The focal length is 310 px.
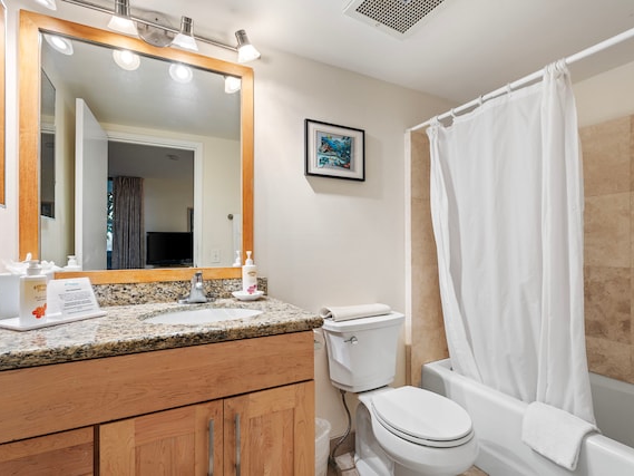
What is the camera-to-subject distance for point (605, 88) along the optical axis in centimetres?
190

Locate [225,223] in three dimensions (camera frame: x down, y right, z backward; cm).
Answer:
(-7, -45, -152)

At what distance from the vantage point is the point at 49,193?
121 cm

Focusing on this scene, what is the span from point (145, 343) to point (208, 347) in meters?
0.17

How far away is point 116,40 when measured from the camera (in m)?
1.31

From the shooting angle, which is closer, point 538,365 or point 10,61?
point 10,61

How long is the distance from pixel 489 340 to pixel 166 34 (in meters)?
2.11

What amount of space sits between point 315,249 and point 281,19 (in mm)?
1120

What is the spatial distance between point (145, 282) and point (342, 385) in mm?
1073

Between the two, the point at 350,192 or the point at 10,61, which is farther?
the point at 350,192

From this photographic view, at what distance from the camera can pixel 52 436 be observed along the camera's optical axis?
28.9 inches

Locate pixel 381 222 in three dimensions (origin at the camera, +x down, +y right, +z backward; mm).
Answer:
(-98, 405, -1964)

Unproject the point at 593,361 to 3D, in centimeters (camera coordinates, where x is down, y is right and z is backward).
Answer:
(73, 163, -185)

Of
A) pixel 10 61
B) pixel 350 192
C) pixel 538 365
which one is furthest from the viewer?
pixel 350 192

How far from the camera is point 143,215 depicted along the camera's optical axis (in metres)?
1.36

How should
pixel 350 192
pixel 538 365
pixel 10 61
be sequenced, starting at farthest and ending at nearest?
pixel 350 192 > pixel 538 365 > pixel 10 61

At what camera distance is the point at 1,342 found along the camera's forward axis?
0.77 m

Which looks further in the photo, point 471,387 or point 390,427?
point 471,387

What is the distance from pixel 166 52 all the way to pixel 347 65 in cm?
96

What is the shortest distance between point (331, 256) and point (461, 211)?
78cm

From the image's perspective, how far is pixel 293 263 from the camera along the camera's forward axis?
1676 millimetres

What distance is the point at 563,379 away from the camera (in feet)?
4.29

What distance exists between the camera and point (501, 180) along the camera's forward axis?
62.2 inches
